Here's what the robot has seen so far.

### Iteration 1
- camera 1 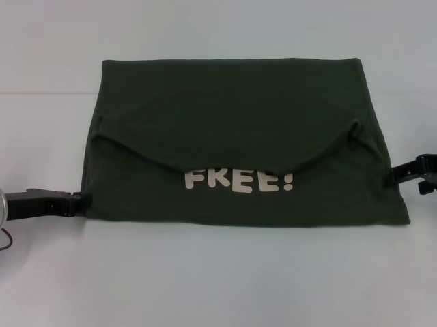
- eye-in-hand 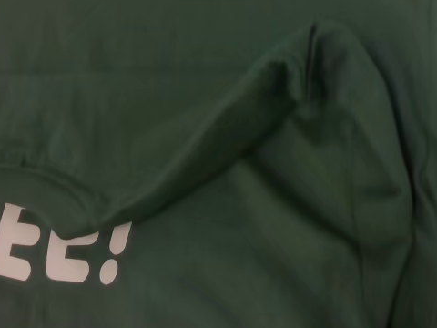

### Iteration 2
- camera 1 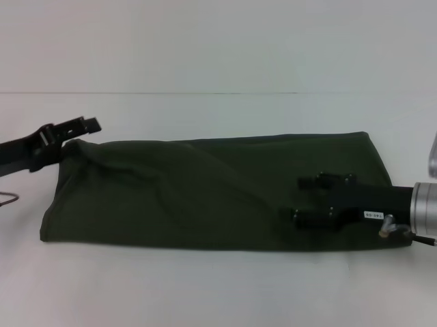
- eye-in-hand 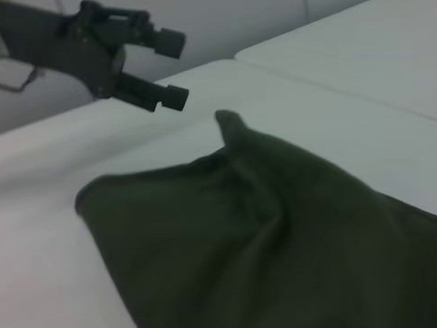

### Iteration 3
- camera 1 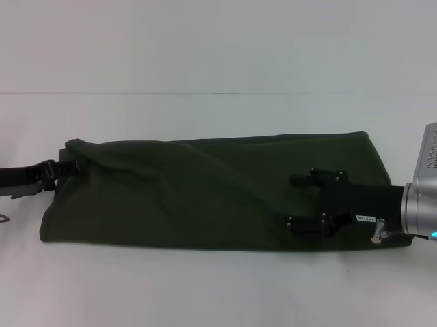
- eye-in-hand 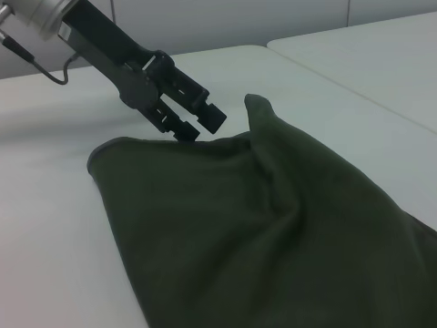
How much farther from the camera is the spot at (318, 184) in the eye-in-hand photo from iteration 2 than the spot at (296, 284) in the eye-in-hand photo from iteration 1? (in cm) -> 16.0 cm
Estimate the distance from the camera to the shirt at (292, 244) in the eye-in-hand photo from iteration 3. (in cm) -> about 38.2 cm
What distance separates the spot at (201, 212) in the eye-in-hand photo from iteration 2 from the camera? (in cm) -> about 45.3 cm
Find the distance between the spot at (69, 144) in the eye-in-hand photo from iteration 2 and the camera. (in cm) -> about 66.7 cm
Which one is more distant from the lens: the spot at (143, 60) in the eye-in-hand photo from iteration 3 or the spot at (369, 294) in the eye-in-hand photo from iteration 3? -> the spot at (143, 60) in the eye-in-hand photo from iteration 3
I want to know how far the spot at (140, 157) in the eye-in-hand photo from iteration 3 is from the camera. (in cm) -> about 50.1 cm
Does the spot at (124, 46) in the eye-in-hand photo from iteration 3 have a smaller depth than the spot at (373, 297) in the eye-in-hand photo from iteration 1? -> no
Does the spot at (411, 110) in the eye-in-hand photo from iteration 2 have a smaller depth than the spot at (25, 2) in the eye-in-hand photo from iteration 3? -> no
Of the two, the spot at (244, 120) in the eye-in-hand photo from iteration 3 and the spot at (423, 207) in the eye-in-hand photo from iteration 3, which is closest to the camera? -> the spot at (423, 207) in the eye-in-hand photo from iteration 3
